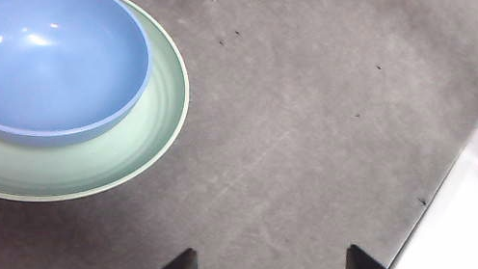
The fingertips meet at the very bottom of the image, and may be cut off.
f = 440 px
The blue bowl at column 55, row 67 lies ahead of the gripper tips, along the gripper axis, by 21.6 centimetres.
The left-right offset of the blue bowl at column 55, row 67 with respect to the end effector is 15.9 centimetres left.
